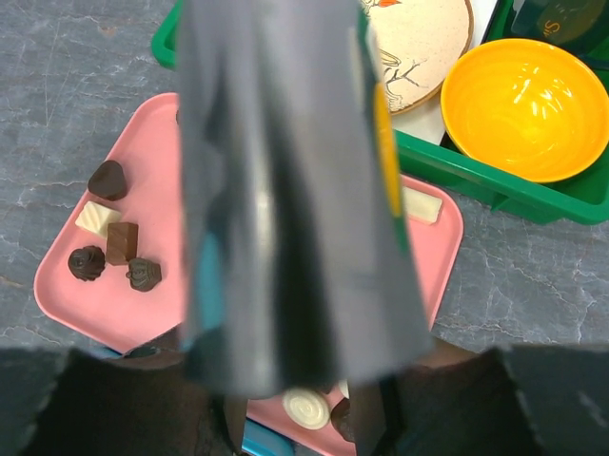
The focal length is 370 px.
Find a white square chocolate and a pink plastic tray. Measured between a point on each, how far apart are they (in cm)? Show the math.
White square chocolate: pixel (93, 218), depth ≈ 30.7 cm
Pink plastic tray: pixel (436, 241), depth ≈ 30.4 cm
Gap in the image plane ≈ 28.4 cm
Depth gap = 30.7 - 30.4 = 0.3 cm
Straight-line distance = √(gap in the image plane² + depth gap²) = √(28.4² + 0.3²) = 28.4 cm
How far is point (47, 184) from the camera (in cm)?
33.8
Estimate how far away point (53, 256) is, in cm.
30.7
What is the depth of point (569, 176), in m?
0.26
